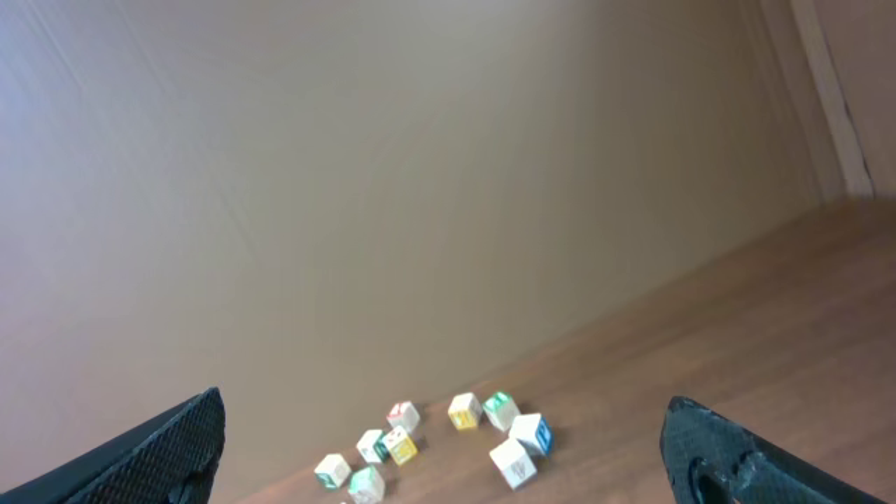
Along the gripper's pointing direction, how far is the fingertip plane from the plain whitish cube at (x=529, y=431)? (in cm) 27.4
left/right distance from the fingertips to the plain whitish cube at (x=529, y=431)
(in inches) 3.4 right
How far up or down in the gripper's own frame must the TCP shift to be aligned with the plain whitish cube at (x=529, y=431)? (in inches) 11.4 down
